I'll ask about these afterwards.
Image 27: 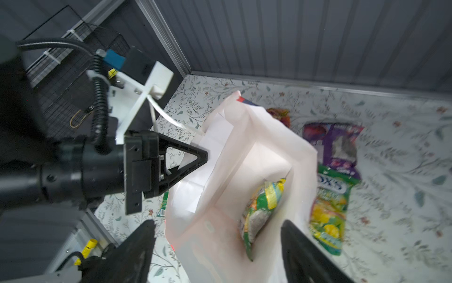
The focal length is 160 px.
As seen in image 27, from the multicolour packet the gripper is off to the left.
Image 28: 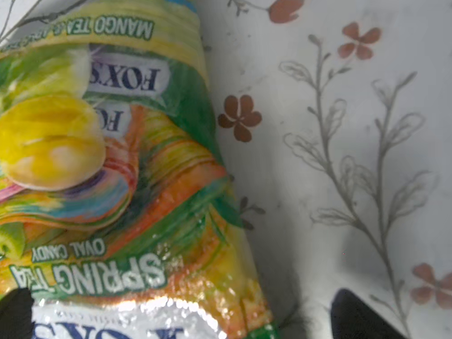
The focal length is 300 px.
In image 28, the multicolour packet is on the left.
